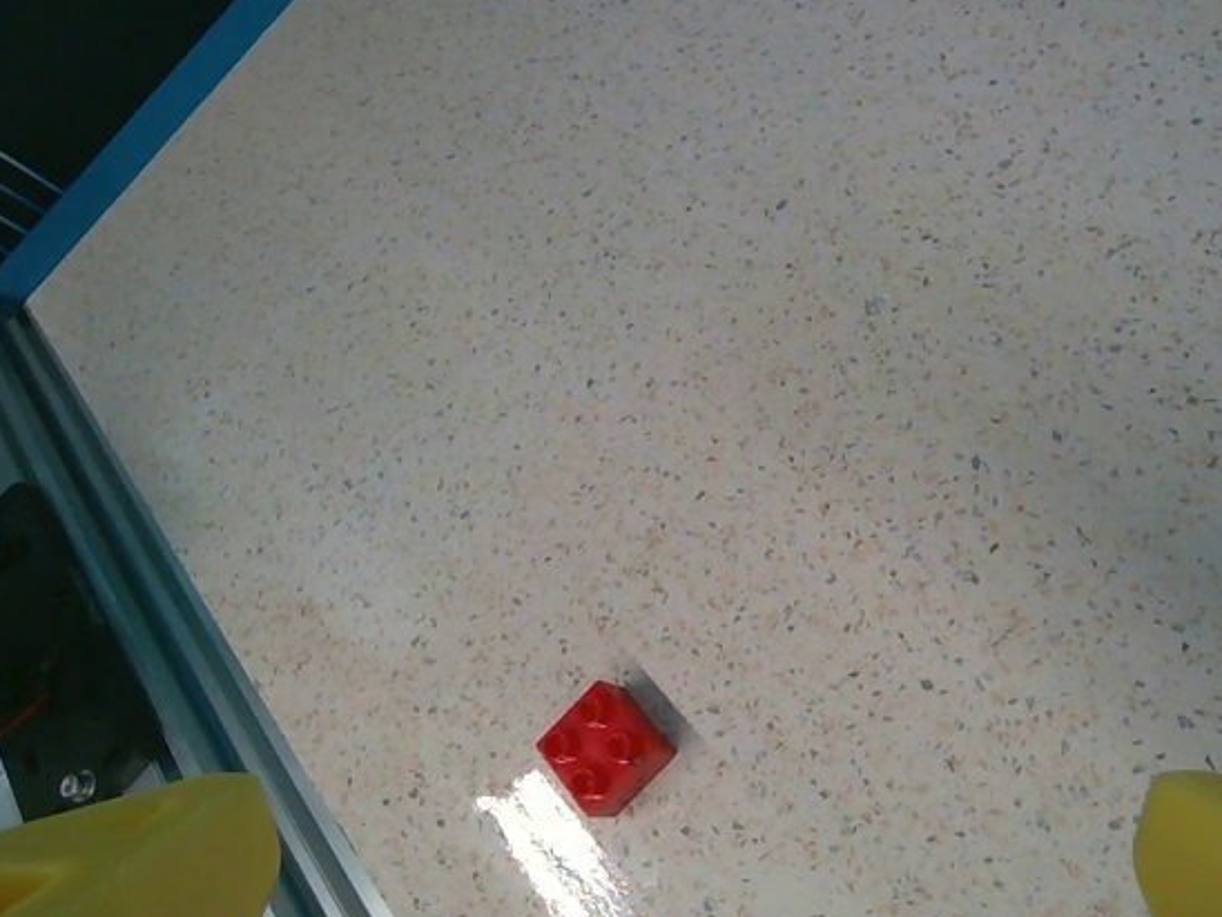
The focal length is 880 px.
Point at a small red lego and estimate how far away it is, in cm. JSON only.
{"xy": [605, 750], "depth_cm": 27.9}
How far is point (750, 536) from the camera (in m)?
0.309
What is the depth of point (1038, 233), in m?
0.306
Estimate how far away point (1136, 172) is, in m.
0.300
